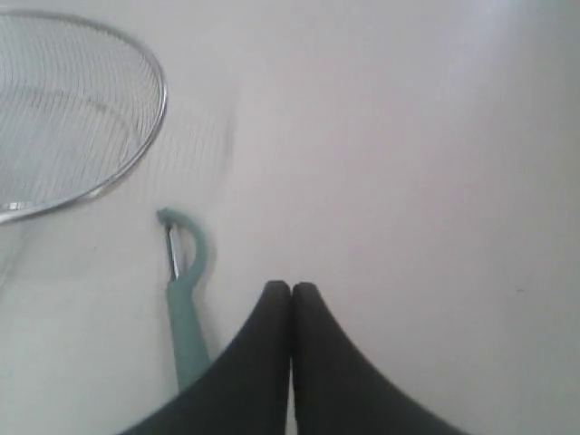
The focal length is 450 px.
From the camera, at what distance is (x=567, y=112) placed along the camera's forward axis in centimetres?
39.7

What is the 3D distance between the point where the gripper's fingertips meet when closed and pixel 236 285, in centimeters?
20.7

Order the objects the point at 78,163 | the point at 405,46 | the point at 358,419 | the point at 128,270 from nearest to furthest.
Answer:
the point at 358,419
the point at 128,270
the point at 78,163
the point at 405,46

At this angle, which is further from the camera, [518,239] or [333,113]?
[333,113]

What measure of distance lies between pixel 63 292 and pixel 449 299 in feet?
0.90

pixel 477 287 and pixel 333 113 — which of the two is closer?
pixel 477 287

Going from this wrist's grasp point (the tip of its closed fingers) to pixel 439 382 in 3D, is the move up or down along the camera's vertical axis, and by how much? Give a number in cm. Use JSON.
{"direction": "down", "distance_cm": 8.5}

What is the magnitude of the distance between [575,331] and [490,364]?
6.6 centimetres

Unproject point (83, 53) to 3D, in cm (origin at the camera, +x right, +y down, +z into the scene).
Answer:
(-17.5, -12.4, 38.5)

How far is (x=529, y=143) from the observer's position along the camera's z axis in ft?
1.25

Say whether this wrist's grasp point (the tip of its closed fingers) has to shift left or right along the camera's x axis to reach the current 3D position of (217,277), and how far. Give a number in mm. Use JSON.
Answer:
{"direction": "left", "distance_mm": 53}

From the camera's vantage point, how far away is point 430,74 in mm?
422

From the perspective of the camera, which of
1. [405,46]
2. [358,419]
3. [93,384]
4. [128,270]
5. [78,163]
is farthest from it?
[405,46]

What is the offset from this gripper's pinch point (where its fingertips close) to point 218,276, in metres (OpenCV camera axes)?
(-0.053, 0.023, 0.205)

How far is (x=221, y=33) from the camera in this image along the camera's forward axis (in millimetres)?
454

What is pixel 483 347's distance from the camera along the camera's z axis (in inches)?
11.83

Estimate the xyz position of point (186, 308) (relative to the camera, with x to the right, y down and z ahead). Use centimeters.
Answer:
(-7.0, 7.4, 30.4)

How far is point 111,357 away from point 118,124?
19.4cm

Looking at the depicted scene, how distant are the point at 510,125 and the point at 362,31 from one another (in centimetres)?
17.1

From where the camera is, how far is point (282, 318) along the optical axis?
9.5cm

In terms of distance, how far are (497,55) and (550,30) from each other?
2.75 inches

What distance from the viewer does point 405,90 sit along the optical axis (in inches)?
16.25

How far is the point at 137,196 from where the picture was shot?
1.183 ft

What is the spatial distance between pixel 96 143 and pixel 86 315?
14.6 centimetres

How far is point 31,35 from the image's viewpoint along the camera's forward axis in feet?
1.26

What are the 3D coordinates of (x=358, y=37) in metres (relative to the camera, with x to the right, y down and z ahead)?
(0.069, -0.162, 0.449)

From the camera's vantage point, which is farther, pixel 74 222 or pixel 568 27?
pixel 568 27
